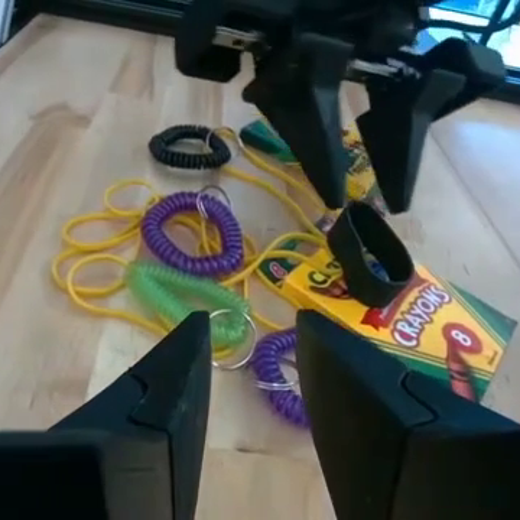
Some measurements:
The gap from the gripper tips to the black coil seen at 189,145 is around 227 millimetres.
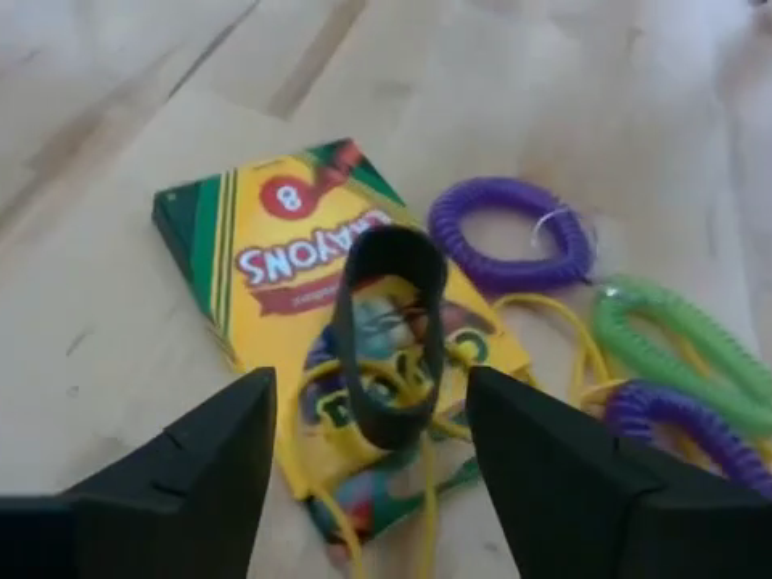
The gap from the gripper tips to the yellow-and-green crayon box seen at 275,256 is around 53 millimetres.
